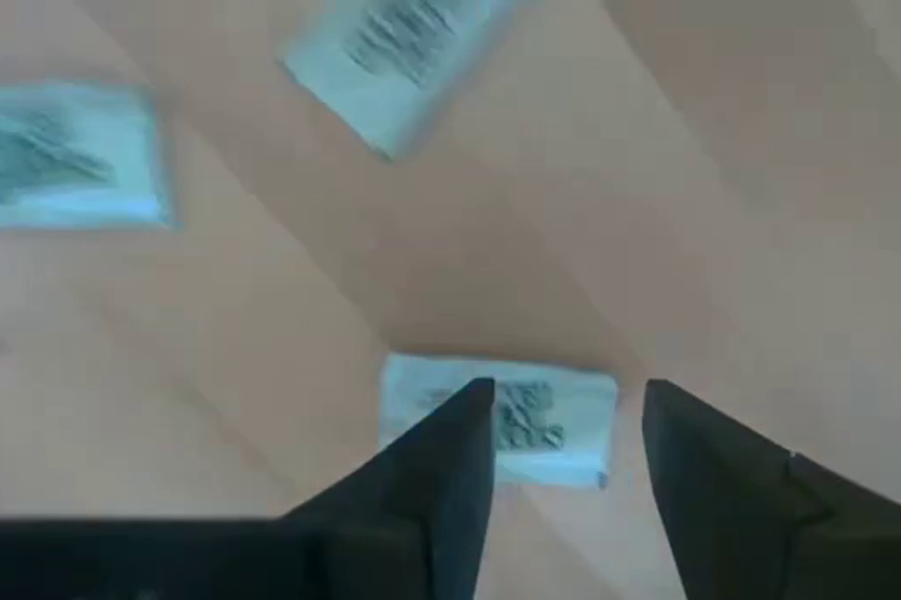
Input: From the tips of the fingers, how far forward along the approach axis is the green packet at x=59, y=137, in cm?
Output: Looks like 4.2 cm.
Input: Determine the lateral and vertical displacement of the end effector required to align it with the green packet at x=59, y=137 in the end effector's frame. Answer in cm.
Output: You'd move 11.9 cm left and 4.8 cm up.
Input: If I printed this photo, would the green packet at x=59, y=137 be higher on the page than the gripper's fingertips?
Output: Yes.
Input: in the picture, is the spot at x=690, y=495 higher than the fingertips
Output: No.
